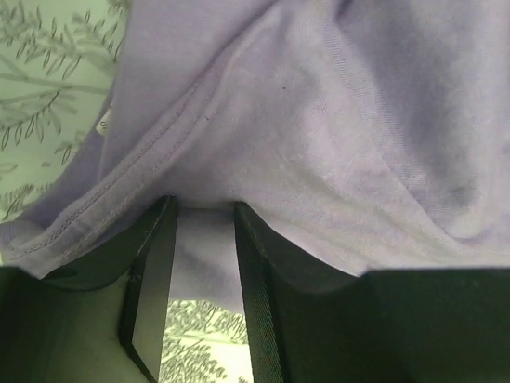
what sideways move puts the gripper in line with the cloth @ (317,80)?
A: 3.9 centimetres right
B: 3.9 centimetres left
A

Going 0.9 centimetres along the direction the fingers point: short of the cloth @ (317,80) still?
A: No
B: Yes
B

